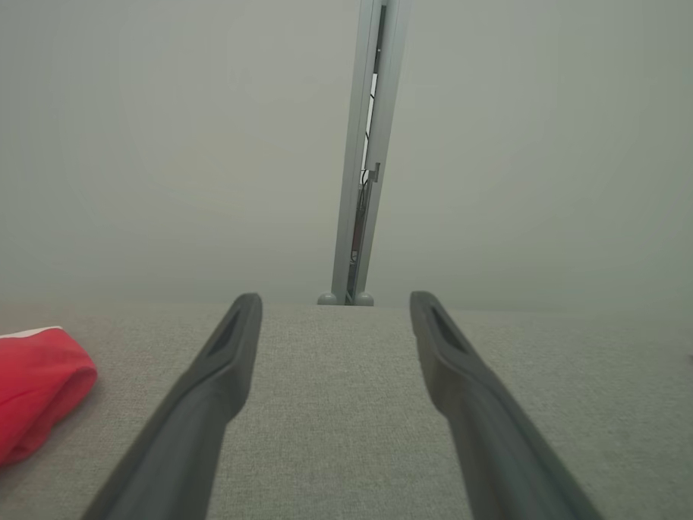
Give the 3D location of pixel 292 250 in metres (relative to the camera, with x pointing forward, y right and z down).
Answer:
(0.695, -0.101, -0.018)

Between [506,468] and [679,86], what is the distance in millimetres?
885

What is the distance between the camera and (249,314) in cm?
9.2

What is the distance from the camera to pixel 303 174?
64.5 centimetres

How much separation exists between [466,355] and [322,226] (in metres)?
0.613

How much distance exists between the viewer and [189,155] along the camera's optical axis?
61.2cm

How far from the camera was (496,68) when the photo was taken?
24.33 inches

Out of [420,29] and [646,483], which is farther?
[420,29]

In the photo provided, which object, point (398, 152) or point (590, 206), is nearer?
point (398, 152)

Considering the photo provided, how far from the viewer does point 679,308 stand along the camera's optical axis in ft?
2.761

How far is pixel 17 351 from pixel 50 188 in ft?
1.655

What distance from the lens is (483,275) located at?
0.765m

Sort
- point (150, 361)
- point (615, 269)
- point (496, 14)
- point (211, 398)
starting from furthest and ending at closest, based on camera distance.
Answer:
point (615, 269) → point (496, 14) → point (150, 361) → point (211, 398)

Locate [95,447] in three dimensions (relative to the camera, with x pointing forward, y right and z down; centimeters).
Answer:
(22.4, -15.9, 11.9)

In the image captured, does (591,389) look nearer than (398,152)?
Yes

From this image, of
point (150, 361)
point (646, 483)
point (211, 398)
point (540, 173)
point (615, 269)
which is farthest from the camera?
point (615, 269)

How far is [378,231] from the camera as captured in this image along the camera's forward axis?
712 mm

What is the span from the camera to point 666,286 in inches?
32.07

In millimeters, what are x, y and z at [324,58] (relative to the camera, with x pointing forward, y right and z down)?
(581, -34, -309)

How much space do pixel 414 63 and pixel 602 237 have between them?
1.673ft

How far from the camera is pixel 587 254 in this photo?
76.6cm

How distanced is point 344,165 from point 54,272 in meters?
0.564

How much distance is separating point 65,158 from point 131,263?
0.199m
